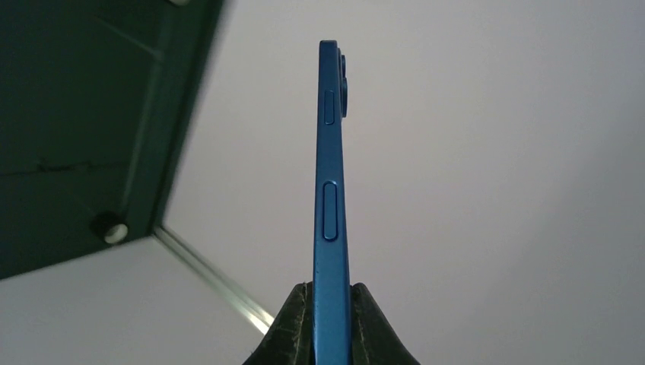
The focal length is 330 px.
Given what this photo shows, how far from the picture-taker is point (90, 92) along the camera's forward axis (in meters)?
1.091

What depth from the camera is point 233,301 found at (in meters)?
0.679

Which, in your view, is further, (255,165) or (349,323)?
(255,165)

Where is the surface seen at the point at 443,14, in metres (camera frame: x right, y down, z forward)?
(0.166, -0.232, 0.452)

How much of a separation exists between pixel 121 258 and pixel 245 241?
10.44 inches

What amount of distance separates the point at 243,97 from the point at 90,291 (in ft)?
1.478

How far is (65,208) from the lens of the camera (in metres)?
1.142

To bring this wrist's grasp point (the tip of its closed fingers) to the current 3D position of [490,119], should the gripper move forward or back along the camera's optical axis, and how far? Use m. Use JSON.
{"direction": "forward", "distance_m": 0.348}

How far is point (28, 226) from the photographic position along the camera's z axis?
1063 mm

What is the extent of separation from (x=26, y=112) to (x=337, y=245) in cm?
125.9

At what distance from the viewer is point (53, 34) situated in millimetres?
949

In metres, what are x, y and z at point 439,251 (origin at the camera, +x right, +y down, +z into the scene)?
(0.175, 0.105, 0.497)

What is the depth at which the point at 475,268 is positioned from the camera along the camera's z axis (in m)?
0.480

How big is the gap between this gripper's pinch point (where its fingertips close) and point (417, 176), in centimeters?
43.0

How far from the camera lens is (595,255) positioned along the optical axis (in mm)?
415

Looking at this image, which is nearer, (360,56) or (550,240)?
(550,240)

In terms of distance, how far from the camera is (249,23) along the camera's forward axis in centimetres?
59.5

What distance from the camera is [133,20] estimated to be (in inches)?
44.67

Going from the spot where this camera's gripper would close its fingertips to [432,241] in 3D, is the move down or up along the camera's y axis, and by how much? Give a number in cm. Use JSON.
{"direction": "down", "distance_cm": 5.6}

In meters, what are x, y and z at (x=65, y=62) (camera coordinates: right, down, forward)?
(-0.794, -0.365, 0.998)

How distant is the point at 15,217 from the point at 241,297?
34.39 inches

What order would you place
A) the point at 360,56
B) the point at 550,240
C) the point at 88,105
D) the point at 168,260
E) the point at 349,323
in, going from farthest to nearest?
the point at 88,105
the point at 168,260
the point at 360,56
the point at 550,240
the point at 349,323

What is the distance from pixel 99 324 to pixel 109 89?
894 millimetres

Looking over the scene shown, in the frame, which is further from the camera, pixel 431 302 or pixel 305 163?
pixel 305 163

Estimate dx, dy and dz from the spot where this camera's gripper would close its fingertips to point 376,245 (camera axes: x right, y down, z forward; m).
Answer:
(0.084, 0.070, 0.446)

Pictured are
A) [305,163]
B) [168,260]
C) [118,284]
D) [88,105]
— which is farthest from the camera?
[88,105]

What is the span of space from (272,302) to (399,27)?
21.41 inches
